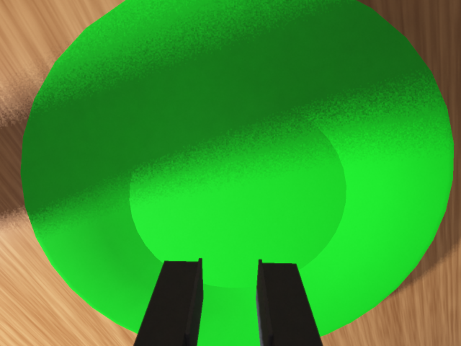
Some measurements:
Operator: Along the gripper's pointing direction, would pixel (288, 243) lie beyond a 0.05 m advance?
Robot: yep
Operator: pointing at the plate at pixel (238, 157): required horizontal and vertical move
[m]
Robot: To line the gripper up with the plate at pixel (238, 157), it should move 0.004 m to the right and 0.017 m up.
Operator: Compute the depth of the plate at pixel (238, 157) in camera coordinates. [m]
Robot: The distance from the camera to the plate at pixel (238, 157) is 0.154 m.
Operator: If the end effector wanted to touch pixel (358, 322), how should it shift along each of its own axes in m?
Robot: Your fingertips get to pixel (358, 322) if you move the hand 0.112 m to the right, 0.140 m down and 0.093 m forward.
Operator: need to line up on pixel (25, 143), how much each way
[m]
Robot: Aiming the tool tip at pixel (25, 143) without moving forward requires 0.106 m to the left and 0.031 m up.
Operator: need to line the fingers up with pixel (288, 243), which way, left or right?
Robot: From the hand's current position, pixel (288, 243) is to the right.
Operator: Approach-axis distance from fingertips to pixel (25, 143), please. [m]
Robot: In the pointing direction, the distance still to close between the jaws and pixel (25, 143) is 0.058 m.
